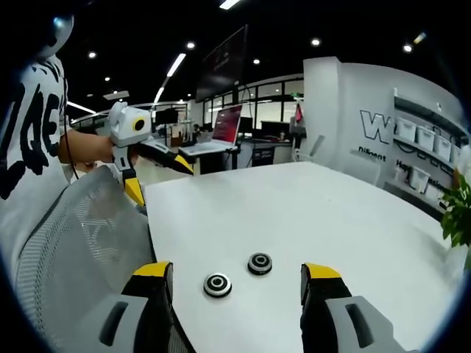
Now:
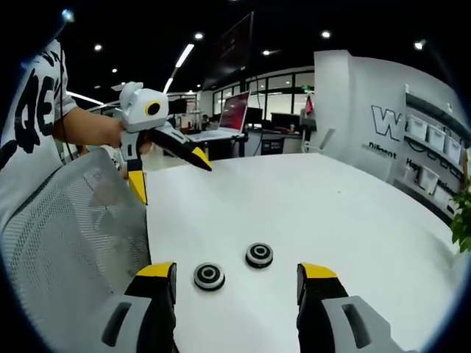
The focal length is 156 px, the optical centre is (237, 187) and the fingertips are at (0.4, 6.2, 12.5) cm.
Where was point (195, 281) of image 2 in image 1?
[205, 289]
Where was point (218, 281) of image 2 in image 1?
[225, 289]
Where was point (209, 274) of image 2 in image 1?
[217, 283]
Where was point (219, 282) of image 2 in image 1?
[227, 289]
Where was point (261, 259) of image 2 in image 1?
[262, 267]
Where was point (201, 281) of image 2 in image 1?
[210, 289]
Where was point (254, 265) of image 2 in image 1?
[255, 273]
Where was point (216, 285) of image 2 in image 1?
[224, 292]
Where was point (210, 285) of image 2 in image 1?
[218, 293]
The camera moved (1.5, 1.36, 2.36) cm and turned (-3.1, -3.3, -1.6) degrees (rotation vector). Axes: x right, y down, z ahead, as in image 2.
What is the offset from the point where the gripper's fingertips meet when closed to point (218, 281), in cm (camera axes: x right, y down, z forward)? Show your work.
Match in image 1: (225, 289)
Lens distortion: large, but it has little effect on this depth
With the camera's turn undone = (225, 289) rotated by (3.1, 3.3, 1.6) degrees = (232, 277)
Shift in x = 232 - 218 = 14 px
Pixels from centre = 232 - 237 = -5 px
Depth = (focal length * move right - pixels from centre * move ahead) / shift = (156 * 1.5 - (-5) * 2.36) / 14 = (234 - (-11.8)) / 14 = 245.8 / 14 = 17.6 cm
Right of the camera ~ -2.5 cm
Down from the camera ~ 12.3 cm
Offset = (right, down, depth) - fingertips = (-2.5, 12.3, 17.6) - (0.4, 6.2, 12.5) = (-2.9, 6.1, 5.1) cm
Between the fingers? no
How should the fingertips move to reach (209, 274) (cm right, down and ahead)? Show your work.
Match in image 1: (217, 283)
Lens distortion: large, but it has little effect on this depth
With the camera's turn undone = (217, 283) rotated by (3.1, 3.3, 1.6) degrees = (224, 271)
Shift in x = 224 - 209 = 15 px
Pixels from centre = 224 - 237 = -13 px
Depth = (focal length * move right - pixels from centre * move ahead) / shift = (156 * 1.5 - (-13) * 2.36) / 15 = (234 - (-30.68)) / 15 = 264.68 / 15 = 17.6 cm
Right of the camera ~ -3.6 cm
Down from the camera ~ 11.2 cm
Offset = (right, down, depth) - fingertips = (-3.6, 11.2, 17.6) - (0.4, 6.2, 12.5) = (-4.0, 5.0, 5.1) cm
Between the fingers? no
